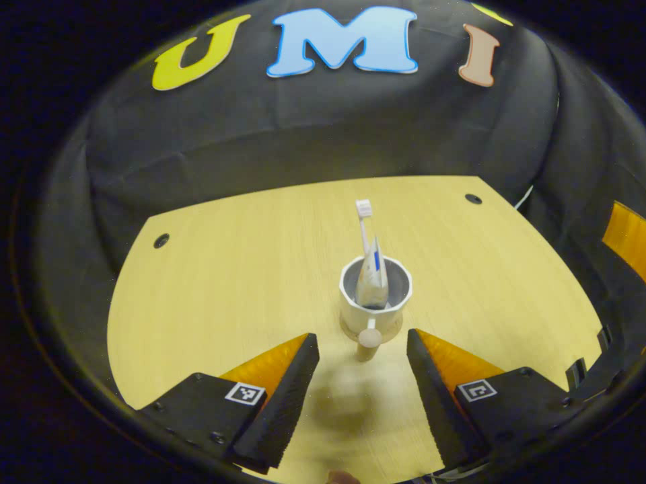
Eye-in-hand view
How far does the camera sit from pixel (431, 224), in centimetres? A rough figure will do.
around 47 cm
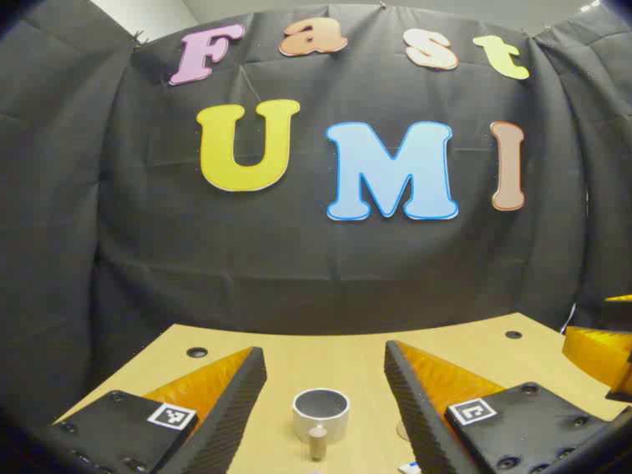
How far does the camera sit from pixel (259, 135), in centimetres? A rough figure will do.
around 61 cm
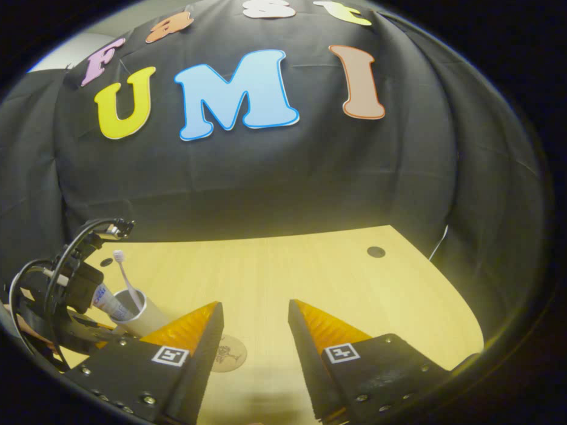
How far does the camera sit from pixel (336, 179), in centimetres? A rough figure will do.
around 55 cm
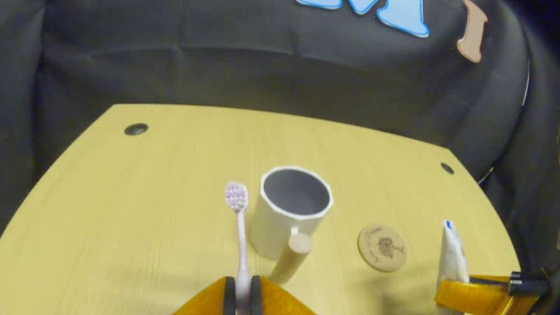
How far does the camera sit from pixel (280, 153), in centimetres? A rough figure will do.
around 46 cm
